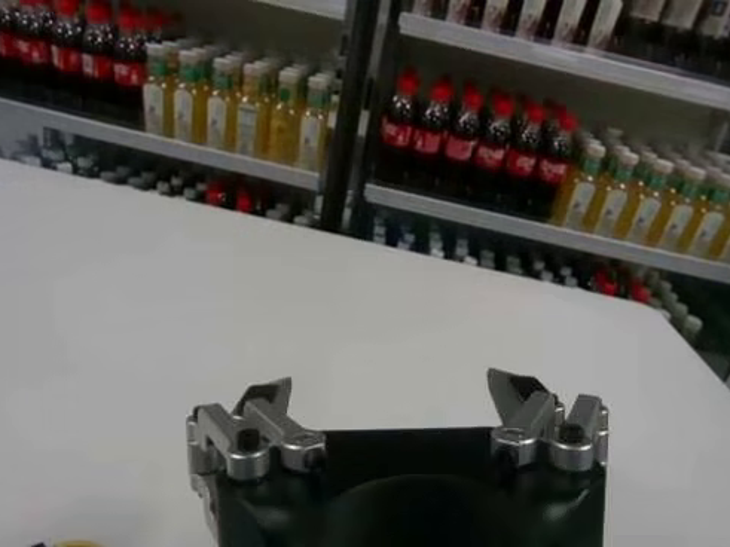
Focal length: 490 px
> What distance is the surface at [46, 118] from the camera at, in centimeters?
approx. 114.3 cm
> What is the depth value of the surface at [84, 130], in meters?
approx. 1.150 m
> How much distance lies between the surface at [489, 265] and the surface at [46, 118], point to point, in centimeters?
approx. 109.8 cm
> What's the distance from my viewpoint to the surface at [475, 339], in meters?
approx. 0.491 m
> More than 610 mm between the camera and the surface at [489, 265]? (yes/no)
yes
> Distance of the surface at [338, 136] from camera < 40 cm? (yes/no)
no
